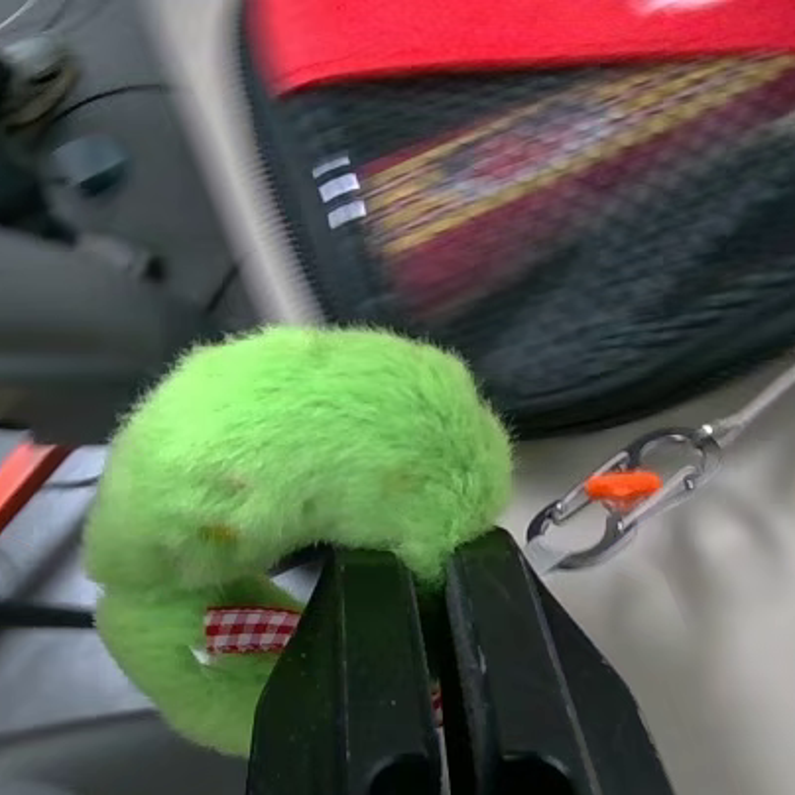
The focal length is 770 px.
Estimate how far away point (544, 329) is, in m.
0.142
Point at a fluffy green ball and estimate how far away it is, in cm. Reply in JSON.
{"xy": [290, 475], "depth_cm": 8.4}
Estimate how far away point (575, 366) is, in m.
0.141
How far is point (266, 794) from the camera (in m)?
0.062
